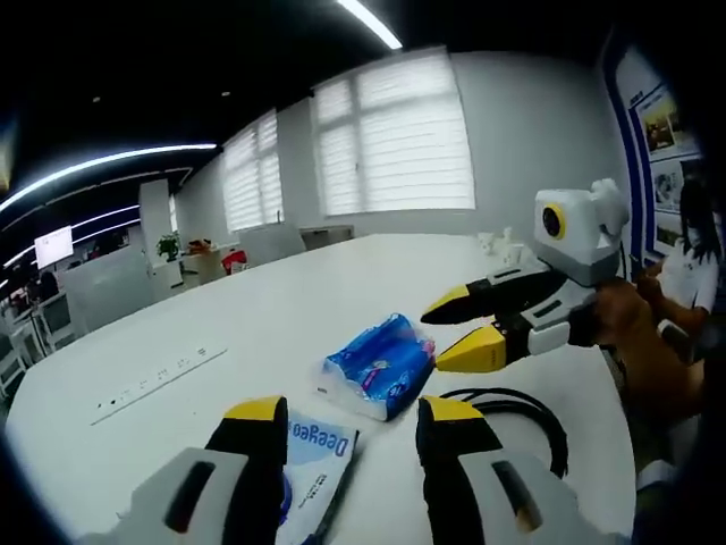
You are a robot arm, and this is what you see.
(1) Estimate the distance that separates the flat white-and-blue wipes packet @ (x=317, y=454) and the crinkly blue plastic tissue pack @ (x=379, y=366). (in cm) Tell me briefly.
Solution: I get 11.2 cm.
(2) Which has the lower depth value, the flat white-and-blue wipes packet @ (x=317, y=454) or the crinkly blue plastic tissue pack @ (x=379, y=366)? Tell me briefly.
Solution: The flat white-and-blue wipes packet is in front.
(3) Determine whether the point at (x=335, y=293) or the point at (x=244, y=211) is closer to the camera. Tell me briefly.
Solution: That's the point at (x=335, y=293).
(4) Please tell me the depth of the point at (x=378, y=210) as seen from the camera. (in cm) Tell me briefly.
Solution: 225.9 cm or so.
(5) Which is the closer of the two, the point at (x=271, y=215) or the point at (x=287, y=362)? Tell me briefly.
Solution: Closer: the point at (x=287, y=362)
